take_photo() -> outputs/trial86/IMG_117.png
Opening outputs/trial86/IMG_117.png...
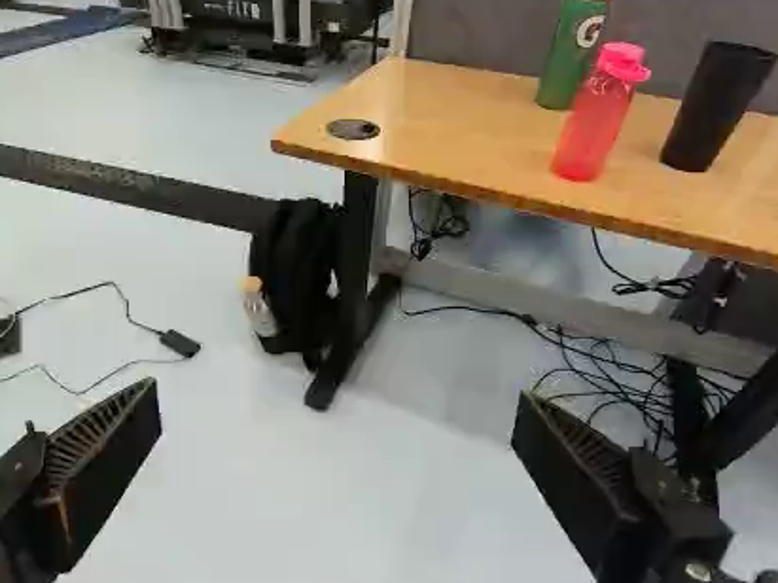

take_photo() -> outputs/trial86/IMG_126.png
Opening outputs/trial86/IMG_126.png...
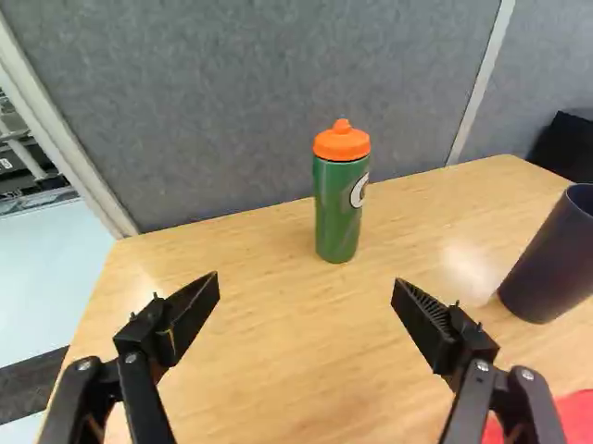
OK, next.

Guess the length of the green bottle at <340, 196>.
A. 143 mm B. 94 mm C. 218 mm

C. 218 mm

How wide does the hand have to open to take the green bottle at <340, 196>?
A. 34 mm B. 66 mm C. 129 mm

B. 66 mm

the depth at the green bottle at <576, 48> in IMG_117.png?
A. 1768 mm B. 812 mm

B. 812 mm

